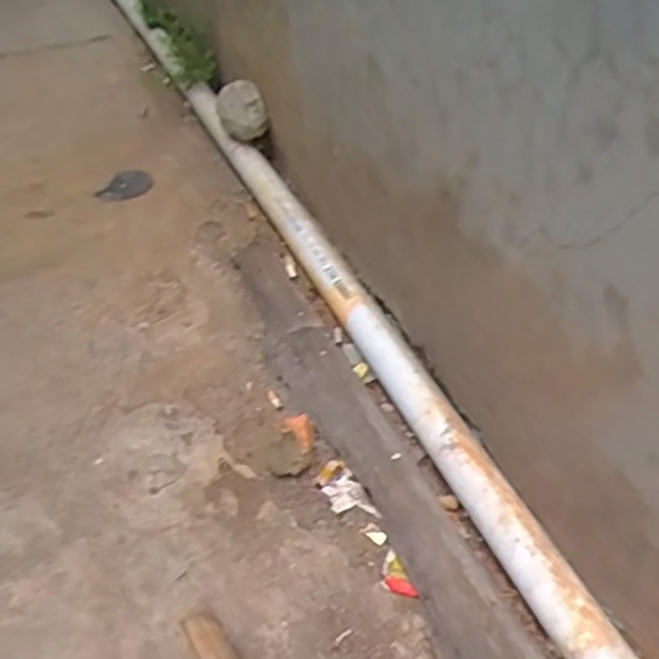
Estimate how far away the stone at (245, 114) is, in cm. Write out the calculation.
Edge pixels: (230, 82), (254, 140)
True span ≈ 10.5 cm
Span in pixels = √((254 - 230)² + (140 - 82)²) = 63 px
Focal length ≈ 730 px
Depth = focal length × true span / span in pixels = 730 × 10.5 / 63 = 121.7 cm
